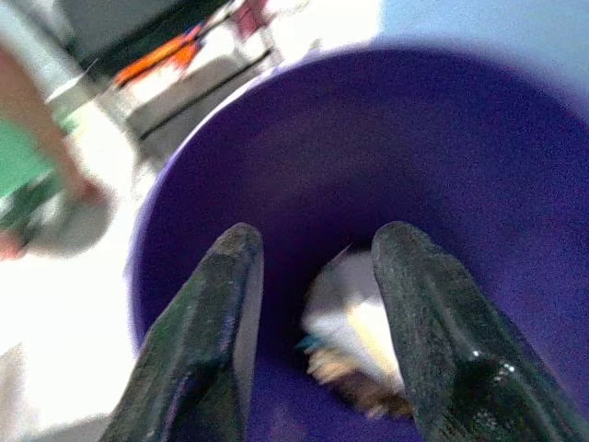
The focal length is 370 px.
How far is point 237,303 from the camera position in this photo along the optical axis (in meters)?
0.065

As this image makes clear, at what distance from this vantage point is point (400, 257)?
0.082m

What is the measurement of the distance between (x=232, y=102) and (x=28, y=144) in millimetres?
918

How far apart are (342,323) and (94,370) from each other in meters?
0.701

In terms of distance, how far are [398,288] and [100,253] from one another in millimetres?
1057

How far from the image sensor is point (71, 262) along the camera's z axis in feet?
3.306

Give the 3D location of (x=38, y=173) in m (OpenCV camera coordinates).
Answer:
(-0.710, -0.117, 1.047)

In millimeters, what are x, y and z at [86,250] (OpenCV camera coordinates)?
(-556, 93, 1014)

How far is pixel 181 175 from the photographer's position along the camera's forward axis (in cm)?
25.5

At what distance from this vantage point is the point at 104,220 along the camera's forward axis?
3.454 ft

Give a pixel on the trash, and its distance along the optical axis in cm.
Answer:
(354,322), 38.1 cm

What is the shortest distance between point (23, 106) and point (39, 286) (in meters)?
0.464

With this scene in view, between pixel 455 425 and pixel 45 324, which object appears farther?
pixel 45 324

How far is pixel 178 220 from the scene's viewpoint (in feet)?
0.853

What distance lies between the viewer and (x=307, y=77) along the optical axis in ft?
0.856

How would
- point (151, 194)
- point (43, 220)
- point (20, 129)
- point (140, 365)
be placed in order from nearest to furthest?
point (140, 365) < point (151, 194) < point (20, 129) < point (43, 220)

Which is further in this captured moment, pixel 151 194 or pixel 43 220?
pixel 43 220

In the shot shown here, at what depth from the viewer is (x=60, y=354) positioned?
87.2cm
